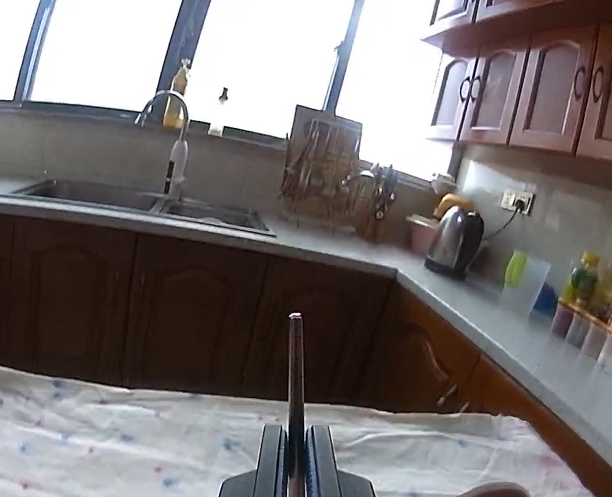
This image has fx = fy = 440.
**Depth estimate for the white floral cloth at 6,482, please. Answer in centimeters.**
22.3 centimeters

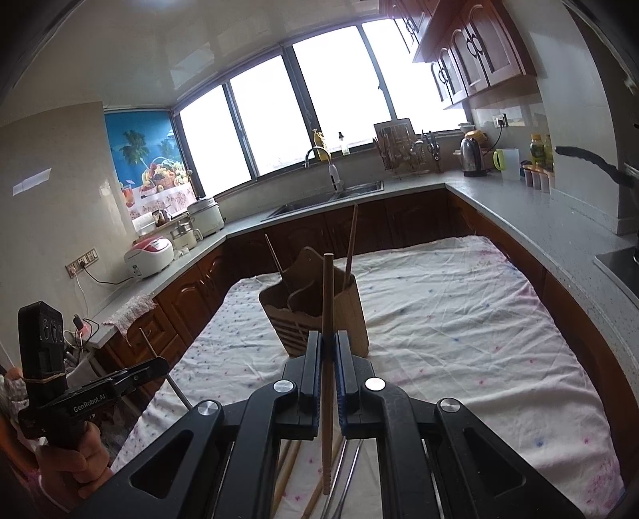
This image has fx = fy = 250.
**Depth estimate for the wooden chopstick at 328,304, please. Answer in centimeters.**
12.2 centimeters

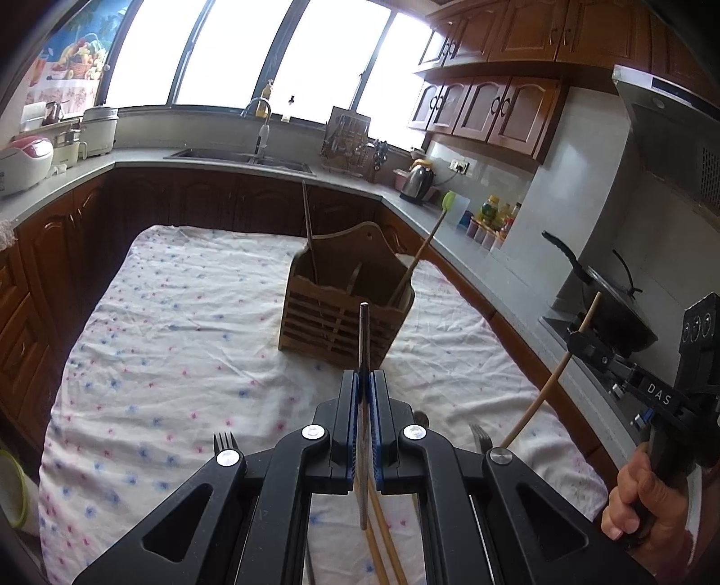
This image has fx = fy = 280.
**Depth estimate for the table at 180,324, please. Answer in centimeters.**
32.9 centimeters

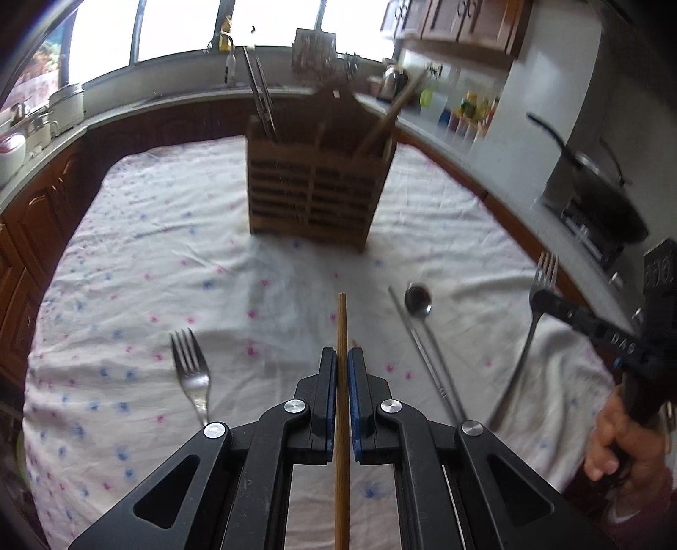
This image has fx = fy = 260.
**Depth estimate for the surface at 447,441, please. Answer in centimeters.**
6.3 centimeters

